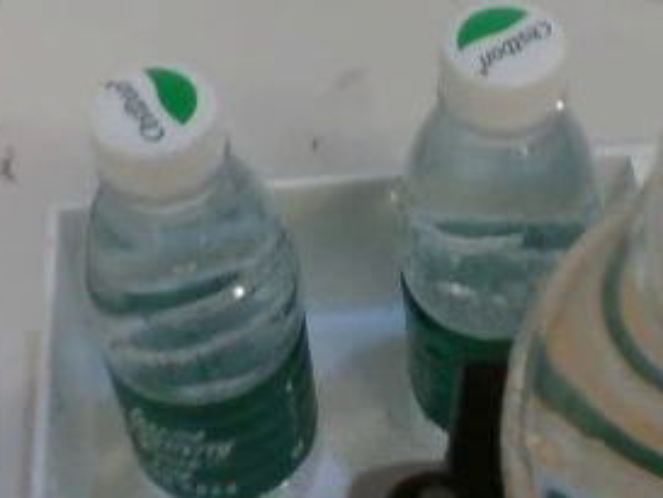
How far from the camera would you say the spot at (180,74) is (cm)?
The depth is 36 cm.

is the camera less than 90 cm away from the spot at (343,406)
Yes

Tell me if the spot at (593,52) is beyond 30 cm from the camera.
Yes

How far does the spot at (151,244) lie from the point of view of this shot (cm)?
Roughly 38 cm from the viewpoint.

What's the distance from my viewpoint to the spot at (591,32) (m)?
It's roughly 0.63 m from the lens.

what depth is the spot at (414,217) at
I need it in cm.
Maybe 40 cm.

